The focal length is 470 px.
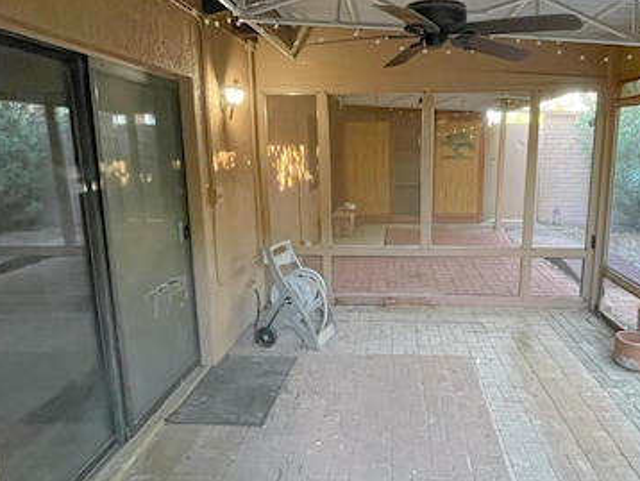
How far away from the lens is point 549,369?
12.2 feet

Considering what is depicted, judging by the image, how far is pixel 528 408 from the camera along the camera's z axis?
3.17m

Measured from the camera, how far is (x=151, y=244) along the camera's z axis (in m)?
3.38

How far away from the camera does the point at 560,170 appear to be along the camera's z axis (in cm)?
506

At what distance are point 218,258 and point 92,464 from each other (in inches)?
72.3

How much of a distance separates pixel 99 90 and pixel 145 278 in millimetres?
1190

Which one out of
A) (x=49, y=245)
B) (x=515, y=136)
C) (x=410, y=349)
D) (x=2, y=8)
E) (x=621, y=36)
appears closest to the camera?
(x=2, y=8)

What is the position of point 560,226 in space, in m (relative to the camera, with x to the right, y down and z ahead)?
(2.84, -0.16, 5.15)

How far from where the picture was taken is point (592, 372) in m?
3.61

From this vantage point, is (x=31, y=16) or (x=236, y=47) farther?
(x=236, y=47)

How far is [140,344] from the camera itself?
328cm

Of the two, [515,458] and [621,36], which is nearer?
[515,458]

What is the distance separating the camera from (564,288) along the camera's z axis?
5.26 metres

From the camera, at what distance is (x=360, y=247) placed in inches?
217

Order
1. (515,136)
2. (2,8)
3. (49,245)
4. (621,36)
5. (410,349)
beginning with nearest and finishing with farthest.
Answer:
(2,8) → (49,245) → (621,36) → (410,349) → (515,136)

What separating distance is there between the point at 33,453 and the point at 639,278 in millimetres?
4818

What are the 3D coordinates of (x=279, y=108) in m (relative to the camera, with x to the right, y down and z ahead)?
(-0.39, -1.50, 5.51)

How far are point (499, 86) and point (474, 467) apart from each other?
384 cm

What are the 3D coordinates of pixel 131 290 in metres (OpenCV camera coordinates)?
(-1.12, 0.31, 3.16)

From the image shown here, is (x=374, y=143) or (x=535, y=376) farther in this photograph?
(x=374, y=143)

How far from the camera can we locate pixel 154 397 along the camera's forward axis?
136 inches

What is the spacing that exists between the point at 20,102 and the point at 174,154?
4.63ft

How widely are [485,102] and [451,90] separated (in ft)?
3.40
